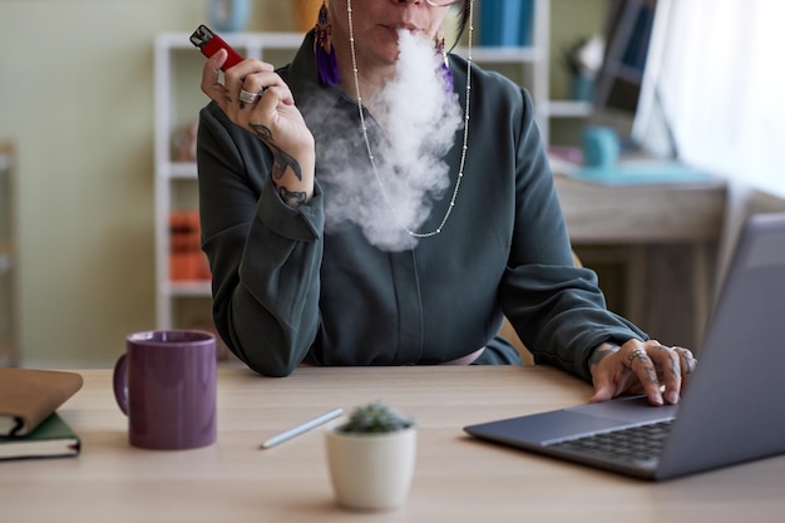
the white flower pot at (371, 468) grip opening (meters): 0.07
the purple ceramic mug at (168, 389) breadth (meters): 0.10
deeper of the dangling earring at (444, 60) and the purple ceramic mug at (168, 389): dangling earring
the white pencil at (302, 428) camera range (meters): 1.86
